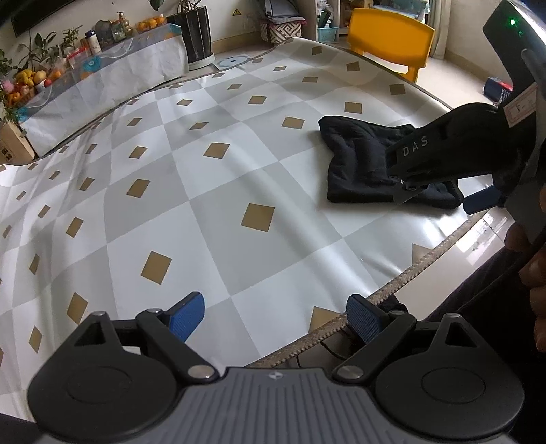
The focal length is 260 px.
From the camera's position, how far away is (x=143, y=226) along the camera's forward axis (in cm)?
38.6

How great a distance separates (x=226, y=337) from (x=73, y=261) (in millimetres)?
329

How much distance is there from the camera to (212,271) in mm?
336

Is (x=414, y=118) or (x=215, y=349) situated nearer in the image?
(x=215, y=349)

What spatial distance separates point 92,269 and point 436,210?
0.589m

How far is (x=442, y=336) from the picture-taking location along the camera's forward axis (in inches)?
2.74

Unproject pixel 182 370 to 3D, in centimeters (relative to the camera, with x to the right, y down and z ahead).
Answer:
(-2.5, 3.7, 6.0)

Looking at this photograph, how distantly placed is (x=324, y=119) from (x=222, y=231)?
0.980 ft

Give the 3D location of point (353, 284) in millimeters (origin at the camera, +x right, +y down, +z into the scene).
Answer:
(100, 60, 309)

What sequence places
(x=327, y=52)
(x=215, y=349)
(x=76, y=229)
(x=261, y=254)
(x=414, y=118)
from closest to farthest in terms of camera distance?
(x=215, y=349)
(x=261, y=254)
(x=76, y=229)
(x=414, y=118)
(x=327, y=52)

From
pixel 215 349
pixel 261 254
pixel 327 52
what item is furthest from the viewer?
pixel 327 52

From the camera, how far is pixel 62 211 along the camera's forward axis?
0.462 metres

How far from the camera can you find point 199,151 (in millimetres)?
473

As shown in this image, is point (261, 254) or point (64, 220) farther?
point (64, 220)

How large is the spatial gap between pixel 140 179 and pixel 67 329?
31.8cm

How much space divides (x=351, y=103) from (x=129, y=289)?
617 millimetres

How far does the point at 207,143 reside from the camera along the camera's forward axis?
1.595ft

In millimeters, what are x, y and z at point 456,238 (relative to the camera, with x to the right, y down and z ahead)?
(293, 1, 336)

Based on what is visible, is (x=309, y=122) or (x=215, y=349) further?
(x=309, y=122)

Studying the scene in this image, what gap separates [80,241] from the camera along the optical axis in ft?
1.253

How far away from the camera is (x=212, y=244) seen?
1.177 ft

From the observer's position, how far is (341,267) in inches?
12.72

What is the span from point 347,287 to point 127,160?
58.2cm
